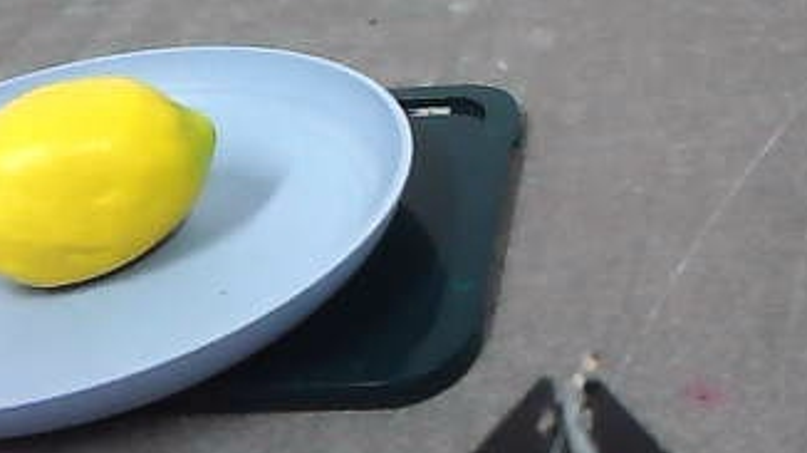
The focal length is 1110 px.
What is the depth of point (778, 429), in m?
0.279
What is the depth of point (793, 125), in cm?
39.7
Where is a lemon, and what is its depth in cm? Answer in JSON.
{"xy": [70, 179], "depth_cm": 31.1}
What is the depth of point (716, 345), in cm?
30.6
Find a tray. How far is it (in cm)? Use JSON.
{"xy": [412, 283], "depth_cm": 33.3}
